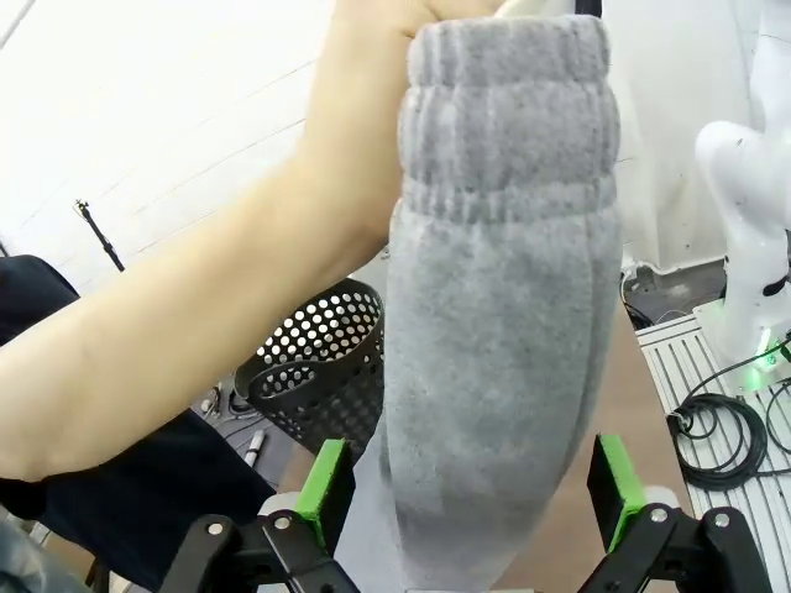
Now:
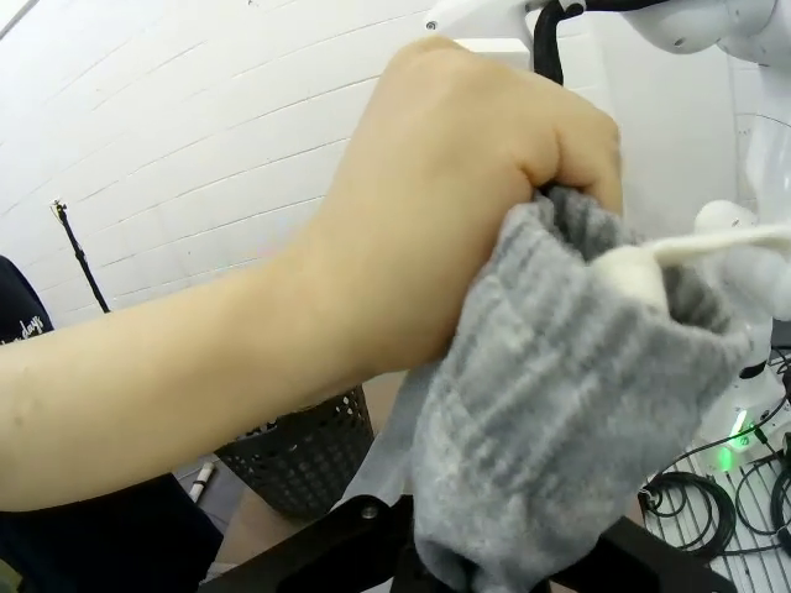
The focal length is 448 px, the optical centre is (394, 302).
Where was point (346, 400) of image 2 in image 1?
[377, 348]
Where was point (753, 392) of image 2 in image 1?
[775, 310]
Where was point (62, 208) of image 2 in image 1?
[84, 206]
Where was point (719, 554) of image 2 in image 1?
[753, 475]
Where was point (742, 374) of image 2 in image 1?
[763, 292]
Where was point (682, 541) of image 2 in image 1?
[716, 463]
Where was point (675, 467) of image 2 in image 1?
[705, 389]
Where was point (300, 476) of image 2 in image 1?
[342, 422]
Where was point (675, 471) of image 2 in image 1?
[705, 393]
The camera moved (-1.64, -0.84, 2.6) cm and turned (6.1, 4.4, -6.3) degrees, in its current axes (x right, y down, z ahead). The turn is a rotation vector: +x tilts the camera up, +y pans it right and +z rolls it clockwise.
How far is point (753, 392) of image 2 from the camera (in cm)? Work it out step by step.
Match in image 1: (775, 310)
Lens distortion: too large to triangulate
Depth by eye: about 55.0 cm
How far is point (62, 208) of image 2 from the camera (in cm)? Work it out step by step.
Match in image 1: (84, 206)
Lens distortion: too large to triangulate
Depth by eye: about 144.8 cm
